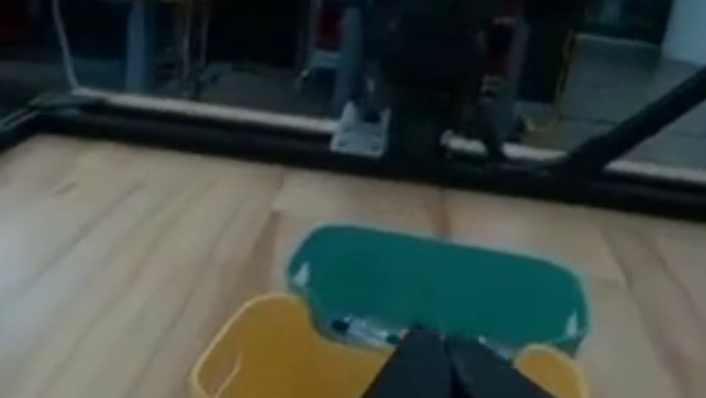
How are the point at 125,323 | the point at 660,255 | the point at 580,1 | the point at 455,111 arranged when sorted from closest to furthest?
the point at 125,323 → the point at 580,1 → the point at 660,255 → the point at 455,111

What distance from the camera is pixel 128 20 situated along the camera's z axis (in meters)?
2.940

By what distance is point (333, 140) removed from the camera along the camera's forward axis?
776mm

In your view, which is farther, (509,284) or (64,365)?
(509,284)

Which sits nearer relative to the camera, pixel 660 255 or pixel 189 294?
pixel 189 294

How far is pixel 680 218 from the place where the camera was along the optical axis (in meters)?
0.742

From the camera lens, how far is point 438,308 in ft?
1.541

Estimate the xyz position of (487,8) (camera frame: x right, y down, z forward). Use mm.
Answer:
(92, -129, 543)

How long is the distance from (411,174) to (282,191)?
0.443 ft

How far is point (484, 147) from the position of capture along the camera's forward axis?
80.4cm

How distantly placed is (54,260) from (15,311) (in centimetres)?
6.9

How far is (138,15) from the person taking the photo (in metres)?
2.857

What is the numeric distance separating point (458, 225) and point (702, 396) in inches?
10.15

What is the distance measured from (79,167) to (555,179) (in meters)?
0.435

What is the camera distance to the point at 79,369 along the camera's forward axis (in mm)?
403

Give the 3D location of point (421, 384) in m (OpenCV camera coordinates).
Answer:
(0.008, 0.020, 0.086)

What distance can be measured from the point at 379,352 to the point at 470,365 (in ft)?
0.987

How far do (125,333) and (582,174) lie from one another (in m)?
0.479

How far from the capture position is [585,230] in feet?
2.240

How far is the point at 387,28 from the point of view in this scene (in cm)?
69.7

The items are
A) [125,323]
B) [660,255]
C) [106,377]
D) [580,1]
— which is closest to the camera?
[106,377]

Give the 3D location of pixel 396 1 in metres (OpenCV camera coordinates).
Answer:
(0.031, -0.137, 0.556)

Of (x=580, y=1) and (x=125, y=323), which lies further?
(x=580, y=1)
